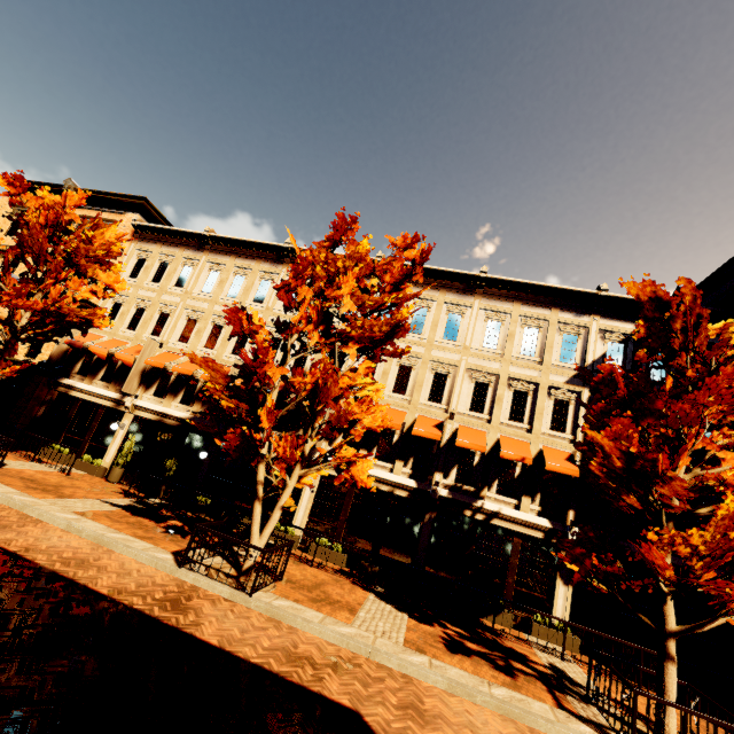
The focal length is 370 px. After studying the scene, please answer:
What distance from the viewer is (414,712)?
244 inches

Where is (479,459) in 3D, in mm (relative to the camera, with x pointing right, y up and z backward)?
(4596, -3756, -14930)

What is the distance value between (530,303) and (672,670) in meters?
12.9

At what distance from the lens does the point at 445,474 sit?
588 inches

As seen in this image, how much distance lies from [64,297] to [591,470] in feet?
56.1

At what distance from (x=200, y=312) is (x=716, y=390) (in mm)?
20325

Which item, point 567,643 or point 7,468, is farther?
point 7,468

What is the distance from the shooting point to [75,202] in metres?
12.7

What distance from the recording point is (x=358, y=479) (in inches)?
383

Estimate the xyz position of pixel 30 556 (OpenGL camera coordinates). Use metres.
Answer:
(-6.96, -3.93, -7.59)

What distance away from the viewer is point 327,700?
5832 mm

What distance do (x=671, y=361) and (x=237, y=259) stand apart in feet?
63.3

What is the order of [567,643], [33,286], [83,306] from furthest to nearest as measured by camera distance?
[83,306]
[33,286]
[567,643]

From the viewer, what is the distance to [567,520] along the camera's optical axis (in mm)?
13570

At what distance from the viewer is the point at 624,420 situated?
8.01m

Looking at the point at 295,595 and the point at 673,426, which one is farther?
the point at 295,595

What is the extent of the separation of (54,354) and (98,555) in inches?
595

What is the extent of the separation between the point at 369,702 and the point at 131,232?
25060 millimetres

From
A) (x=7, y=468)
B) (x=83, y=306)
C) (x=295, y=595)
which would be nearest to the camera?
(x=295, y=595)

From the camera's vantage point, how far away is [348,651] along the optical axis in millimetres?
7609

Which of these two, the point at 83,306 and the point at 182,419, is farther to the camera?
the point at 83,306

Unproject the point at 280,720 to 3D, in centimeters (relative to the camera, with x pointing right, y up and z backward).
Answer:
(-120, -488, -507)

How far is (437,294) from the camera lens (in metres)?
17.6
